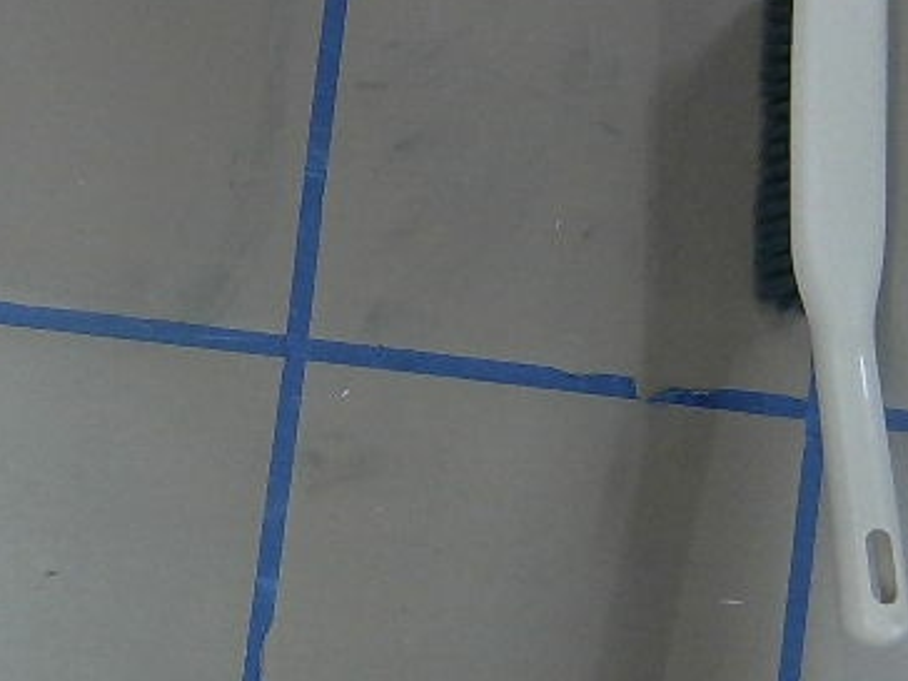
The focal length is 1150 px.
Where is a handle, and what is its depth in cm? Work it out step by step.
Position in the image: (871, 574)
Opposite edges: (838, 328), (879, 645)
Apparent size = sqrt((879 - 838)^2 + (645 - 328)^2) = 320 px
Real size: about 12.5 cm
Distance from the camera = focal length * real size / apparent size = 1150 * 12.5 / 320 = 44.9 cm
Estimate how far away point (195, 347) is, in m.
0.51
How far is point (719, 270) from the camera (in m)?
0.53
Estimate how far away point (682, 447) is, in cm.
52.1
